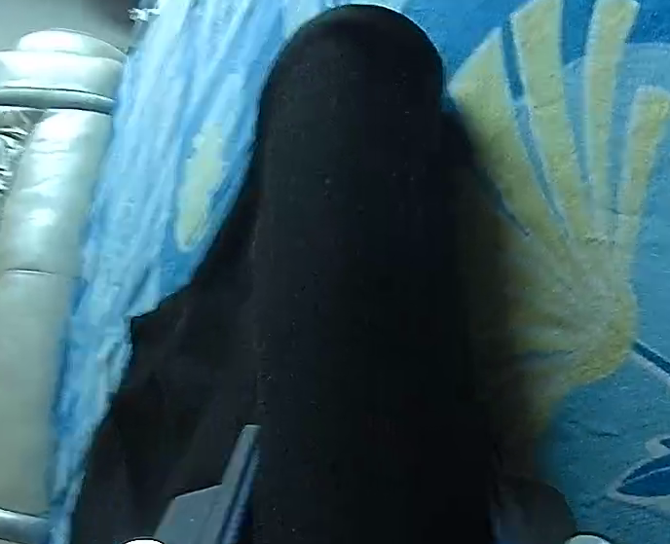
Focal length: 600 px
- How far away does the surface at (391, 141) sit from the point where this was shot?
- 4 in
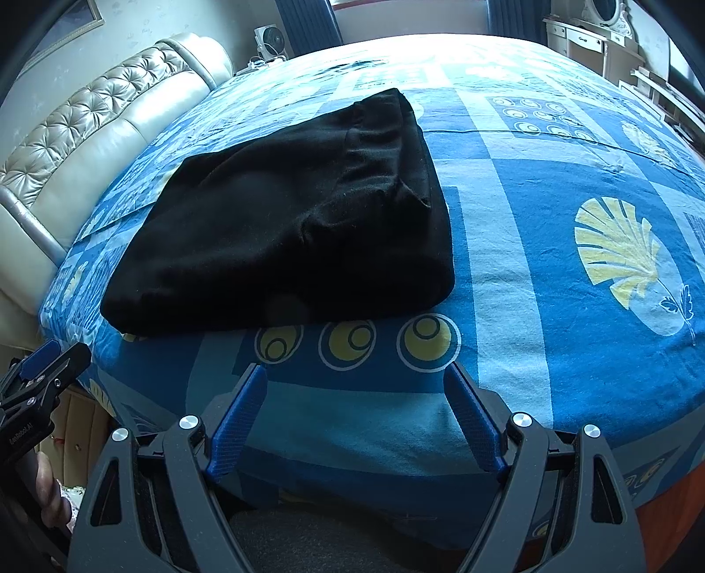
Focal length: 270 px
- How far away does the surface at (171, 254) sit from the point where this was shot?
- 7 in
